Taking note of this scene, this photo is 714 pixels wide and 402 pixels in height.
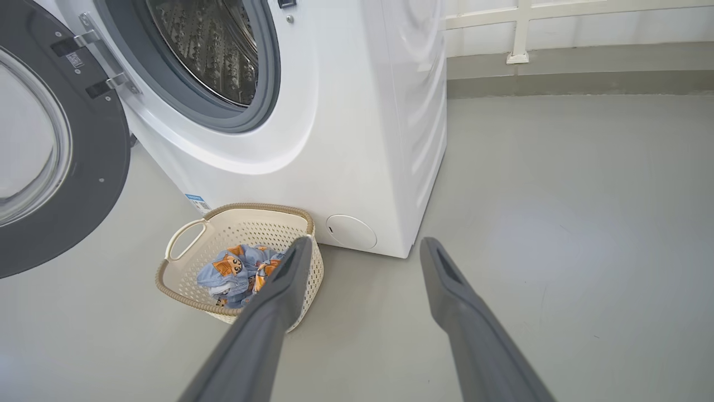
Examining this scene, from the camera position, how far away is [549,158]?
2.176 ft

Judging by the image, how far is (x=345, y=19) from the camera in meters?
0.266

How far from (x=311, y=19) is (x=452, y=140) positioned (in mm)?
625

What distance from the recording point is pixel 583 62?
84.7 centimetres

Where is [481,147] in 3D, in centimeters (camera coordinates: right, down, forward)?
(33.6, -14.2, 75.6)

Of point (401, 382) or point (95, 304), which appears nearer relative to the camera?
point (401, 382)

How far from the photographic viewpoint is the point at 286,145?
439mm

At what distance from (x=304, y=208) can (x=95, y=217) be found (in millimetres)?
376

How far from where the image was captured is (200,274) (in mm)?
487

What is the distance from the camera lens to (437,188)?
0.672m

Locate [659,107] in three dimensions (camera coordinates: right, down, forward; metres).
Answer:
(0.812, -0.250, 0.715)

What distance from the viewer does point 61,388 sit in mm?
483

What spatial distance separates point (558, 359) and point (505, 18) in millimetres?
967

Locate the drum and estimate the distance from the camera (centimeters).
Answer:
[206, 44], 53.9 centimeters

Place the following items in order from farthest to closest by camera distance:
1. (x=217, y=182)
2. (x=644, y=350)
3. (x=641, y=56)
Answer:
(x=641, y=56) → (x=217, y=182) → (x=644, y=350)

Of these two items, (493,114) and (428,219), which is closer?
(428,219)

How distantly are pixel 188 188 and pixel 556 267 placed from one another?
765mm

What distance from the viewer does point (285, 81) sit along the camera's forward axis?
36.2cm
